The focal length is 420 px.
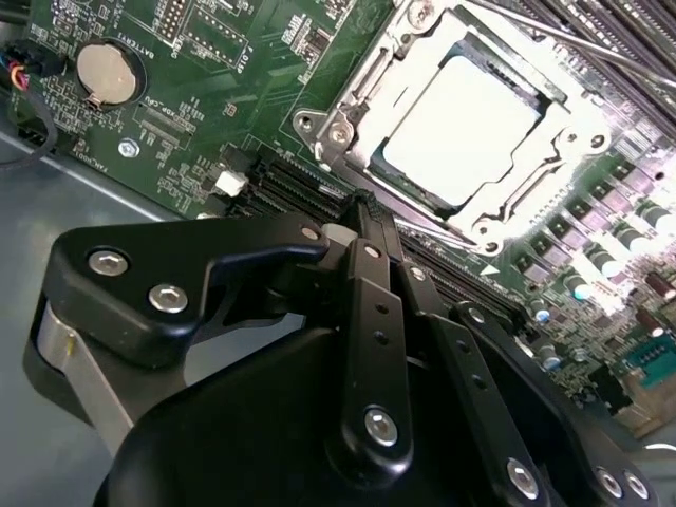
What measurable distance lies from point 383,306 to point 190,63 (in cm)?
11.2

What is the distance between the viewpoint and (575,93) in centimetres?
14.6

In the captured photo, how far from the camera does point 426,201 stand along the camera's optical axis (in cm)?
16.7

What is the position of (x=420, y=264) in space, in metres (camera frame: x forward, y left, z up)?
(0.184, -0.037, -0.006)

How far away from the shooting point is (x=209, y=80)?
5.87 inches

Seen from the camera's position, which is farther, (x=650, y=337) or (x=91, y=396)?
(x=650, y=337)

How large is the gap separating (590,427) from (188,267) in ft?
0.311

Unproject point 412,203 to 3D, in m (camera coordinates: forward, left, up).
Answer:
(0.166, -0.030, 0.018)

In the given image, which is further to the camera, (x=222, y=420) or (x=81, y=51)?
(x=81, y=51)

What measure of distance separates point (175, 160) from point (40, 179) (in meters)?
0.048

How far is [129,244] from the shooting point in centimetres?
8.1

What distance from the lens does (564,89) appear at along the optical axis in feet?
0.477

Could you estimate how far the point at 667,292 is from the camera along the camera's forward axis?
0.584ft

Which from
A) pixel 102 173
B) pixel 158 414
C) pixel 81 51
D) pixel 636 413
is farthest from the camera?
pixel 636 413

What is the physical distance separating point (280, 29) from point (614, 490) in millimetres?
153

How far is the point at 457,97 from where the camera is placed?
0.465ft

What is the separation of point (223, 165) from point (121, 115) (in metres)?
0.041

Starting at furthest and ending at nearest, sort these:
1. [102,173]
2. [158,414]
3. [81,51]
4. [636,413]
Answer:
[636,413] > [102,173] > [81,51] > [158,414]

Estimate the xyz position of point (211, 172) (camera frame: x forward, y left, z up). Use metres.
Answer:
(0.166, 0.050, 0.031)

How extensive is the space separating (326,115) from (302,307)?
0.074 meters

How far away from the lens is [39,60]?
0.136 metres

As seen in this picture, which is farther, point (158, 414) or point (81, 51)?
point (81, 51)

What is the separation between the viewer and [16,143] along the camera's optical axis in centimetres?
15.4
